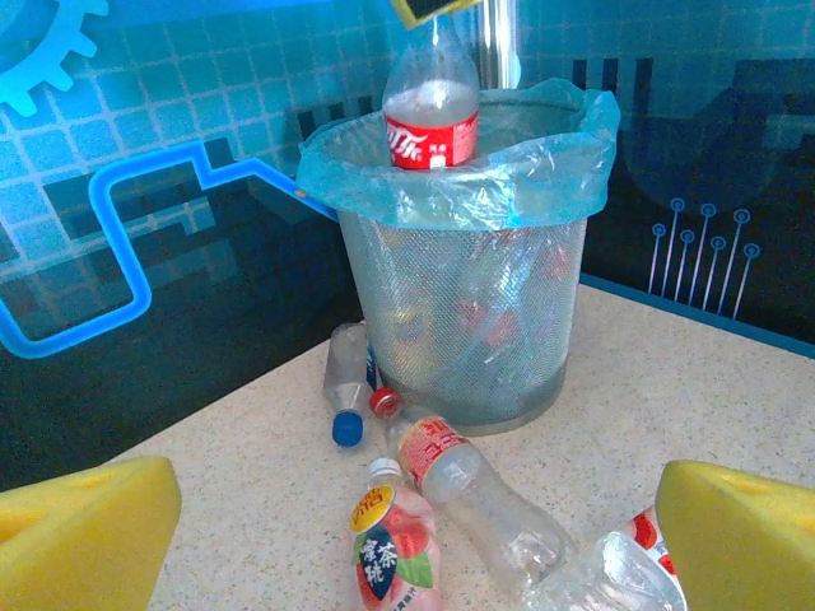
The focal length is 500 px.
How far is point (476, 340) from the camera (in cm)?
44.4
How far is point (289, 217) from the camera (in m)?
0.599
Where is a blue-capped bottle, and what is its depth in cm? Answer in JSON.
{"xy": [347, 385], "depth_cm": 52.2}
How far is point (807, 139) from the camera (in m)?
0.499
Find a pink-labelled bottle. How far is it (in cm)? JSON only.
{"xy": [397, 556], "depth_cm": 33.7}
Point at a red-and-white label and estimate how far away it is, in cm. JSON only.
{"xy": [417, 147], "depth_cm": 35.8}
